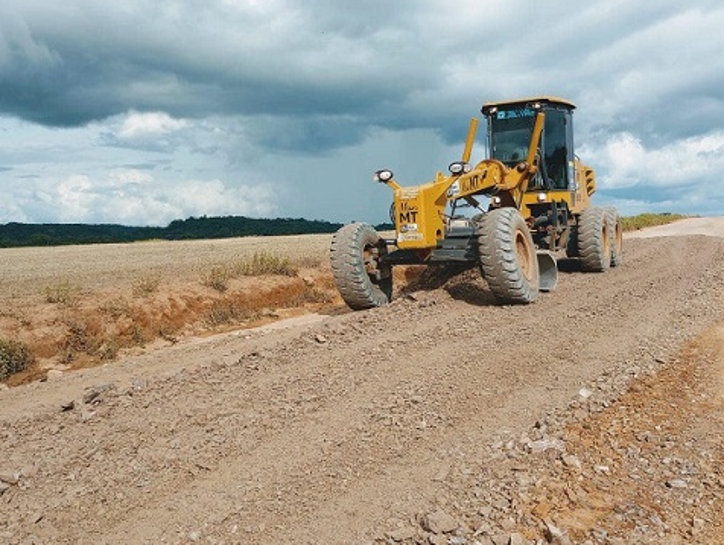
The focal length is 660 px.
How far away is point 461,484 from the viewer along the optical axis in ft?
14.9

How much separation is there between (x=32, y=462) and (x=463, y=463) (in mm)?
3438

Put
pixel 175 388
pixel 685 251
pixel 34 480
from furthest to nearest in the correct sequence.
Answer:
pixel 685 251 → pixel 175 388 → pixel 34 480

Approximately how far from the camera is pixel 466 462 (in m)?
4.90

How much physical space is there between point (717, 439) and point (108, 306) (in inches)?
511

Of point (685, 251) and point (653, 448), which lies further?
point (685, 251)

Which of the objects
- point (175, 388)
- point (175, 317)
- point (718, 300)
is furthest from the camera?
point (175, 317)

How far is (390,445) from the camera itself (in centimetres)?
529

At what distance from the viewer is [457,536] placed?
3.89 meters

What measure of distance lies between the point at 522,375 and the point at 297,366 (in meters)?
2.57

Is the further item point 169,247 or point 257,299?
point 169,247

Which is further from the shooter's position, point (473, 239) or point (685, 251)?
point (685, 251)

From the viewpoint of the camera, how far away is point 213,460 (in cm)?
515

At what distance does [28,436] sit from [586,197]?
14016 mm

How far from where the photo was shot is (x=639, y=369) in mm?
7081

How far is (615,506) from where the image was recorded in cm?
422

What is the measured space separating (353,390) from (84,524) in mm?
2937

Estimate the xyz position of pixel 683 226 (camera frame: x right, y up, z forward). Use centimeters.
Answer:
(1838, 264, 3847)

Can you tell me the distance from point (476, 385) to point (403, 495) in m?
2.38

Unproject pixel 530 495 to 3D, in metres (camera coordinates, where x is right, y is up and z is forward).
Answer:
(1.11, -1.47, 4.38)

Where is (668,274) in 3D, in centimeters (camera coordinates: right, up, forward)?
(643, -5, 1411)

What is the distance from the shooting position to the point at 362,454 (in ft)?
16.8

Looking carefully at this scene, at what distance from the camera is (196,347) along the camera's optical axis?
10798 mm
